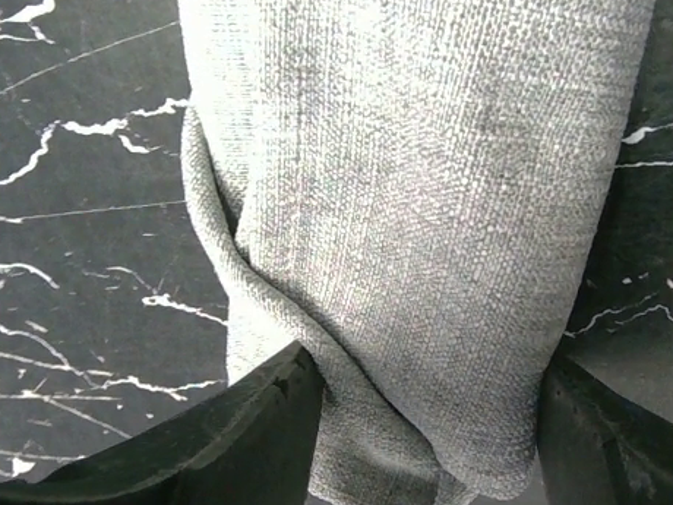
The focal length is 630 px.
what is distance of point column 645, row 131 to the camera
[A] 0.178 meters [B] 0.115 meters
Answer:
[B]
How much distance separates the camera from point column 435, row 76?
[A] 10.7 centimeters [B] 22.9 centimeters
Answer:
[A]
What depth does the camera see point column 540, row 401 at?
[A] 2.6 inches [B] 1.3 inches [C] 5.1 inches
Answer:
[C]
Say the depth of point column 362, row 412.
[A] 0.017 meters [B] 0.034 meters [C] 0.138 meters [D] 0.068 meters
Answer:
[C]
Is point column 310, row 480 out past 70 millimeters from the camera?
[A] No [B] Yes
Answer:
[B]
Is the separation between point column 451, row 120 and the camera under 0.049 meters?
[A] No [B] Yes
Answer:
[A]
